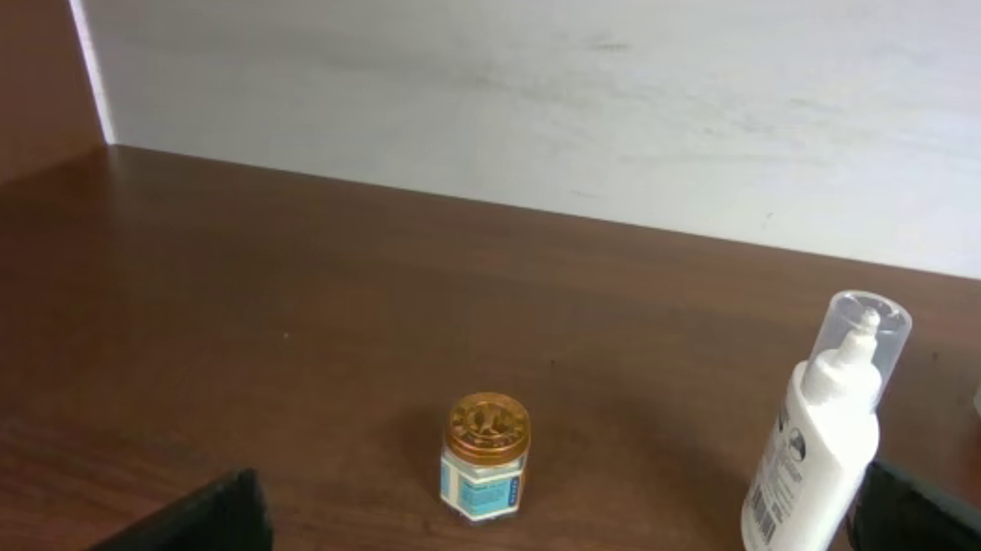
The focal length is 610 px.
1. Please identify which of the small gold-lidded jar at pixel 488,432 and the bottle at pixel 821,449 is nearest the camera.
bottle
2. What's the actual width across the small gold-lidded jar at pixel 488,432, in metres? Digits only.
0.038
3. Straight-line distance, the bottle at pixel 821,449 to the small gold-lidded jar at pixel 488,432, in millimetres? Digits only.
140
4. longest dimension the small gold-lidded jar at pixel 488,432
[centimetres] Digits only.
6.0
